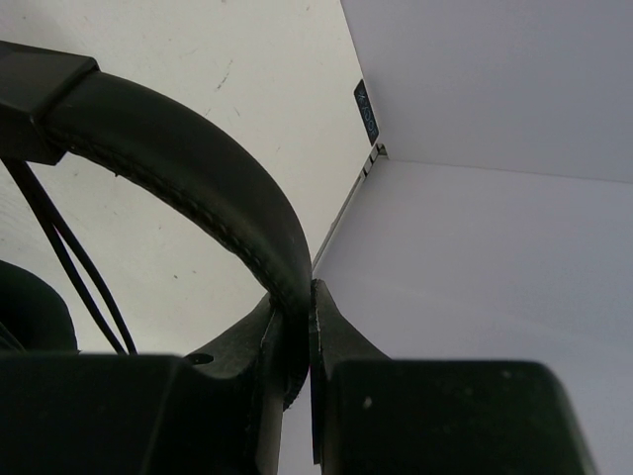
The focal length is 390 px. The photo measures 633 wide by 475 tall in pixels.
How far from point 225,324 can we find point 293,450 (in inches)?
7.89

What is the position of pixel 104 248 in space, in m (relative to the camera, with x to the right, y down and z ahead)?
(-0.168, 0.004, 0.304)

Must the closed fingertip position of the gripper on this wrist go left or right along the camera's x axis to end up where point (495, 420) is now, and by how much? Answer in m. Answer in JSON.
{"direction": "right", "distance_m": 0.021}

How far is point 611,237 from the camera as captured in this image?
0.504m

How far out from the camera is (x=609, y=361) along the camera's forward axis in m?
0.435

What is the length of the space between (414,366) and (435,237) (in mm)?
585

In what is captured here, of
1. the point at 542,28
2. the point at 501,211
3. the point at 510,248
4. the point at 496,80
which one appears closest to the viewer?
the point at 542,28

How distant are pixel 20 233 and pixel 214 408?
0.280 metres

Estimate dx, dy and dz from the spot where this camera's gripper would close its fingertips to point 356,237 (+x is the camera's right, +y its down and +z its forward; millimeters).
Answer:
(72, -25, 491)

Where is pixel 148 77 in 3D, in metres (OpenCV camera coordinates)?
(-0.134, -0.132, 0.306)

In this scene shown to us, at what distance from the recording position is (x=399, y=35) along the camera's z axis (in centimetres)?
50.2

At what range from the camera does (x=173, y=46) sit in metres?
0.318

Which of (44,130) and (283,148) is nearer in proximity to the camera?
(44,130)

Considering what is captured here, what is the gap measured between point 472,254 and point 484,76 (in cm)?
24.0

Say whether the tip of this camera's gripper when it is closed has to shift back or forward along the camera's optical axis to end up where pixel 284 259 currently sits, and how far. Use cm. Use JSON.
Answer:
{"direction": "back", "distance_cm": 4.5}

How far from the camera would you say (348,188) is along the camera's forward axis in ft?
1.989

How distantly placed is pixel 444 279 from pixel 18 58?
0.539m

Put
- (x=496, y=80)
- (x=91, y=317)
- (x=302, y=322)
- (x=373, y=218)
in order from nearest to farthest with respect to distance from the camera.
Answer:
(x=302, y=322), (x=91, y=317), (x=496, y=80), (x=373, y=218)

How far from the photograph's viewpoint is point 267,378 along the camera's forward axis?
8.6 cm

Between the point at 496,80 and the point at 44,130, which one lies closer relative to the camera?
the point at 44,130

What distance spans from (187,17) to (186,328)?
28.5 centimetres

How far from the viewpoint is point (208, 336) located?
417 millimetres

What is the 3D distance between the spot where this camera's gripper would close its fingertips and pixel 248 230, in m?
0.059

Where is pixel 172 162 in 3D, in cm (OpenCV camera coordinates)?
(-3.2, -1.8, 8.5)

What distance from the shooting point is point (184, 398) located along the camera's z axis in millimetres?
39

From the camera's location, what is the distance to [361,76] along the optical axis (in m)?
0.572

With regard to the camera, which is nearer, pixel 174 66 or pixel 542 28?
pixel 174 66
